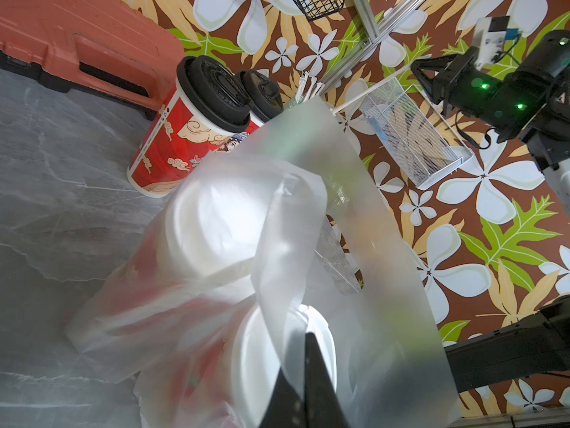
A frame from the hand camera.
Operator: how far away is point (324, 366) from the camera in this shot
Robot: 75 mm.
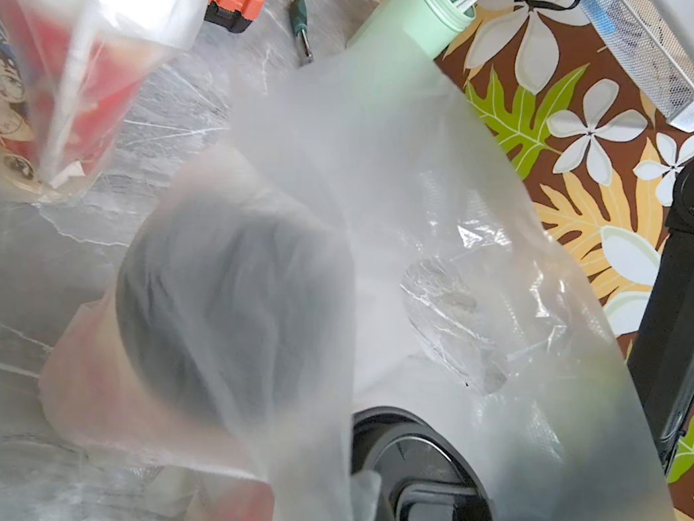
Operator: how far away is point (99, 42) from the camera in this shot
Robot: 185 mm.
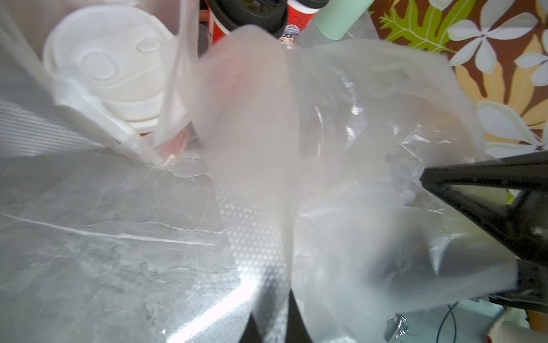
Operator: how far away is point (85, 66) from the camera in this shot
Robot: 119 mm.
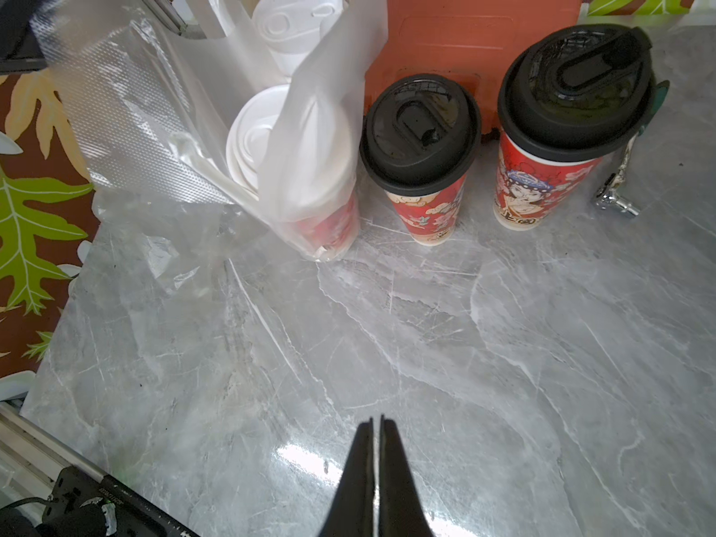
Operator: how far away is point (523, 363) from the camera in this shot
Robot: 314 mm.
